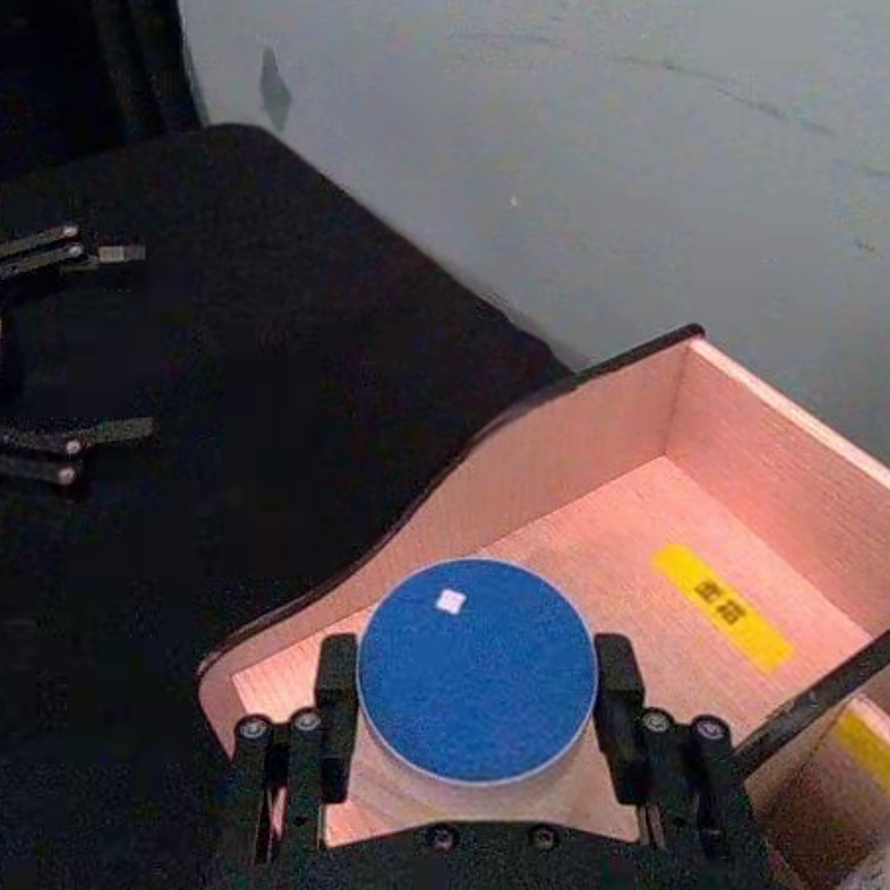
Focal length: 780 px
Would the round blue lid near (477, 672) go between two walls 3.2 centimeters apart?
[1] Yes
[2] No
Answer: 2
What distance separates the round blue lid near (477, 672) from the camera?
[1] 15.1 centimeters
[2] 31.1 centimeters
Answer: 1
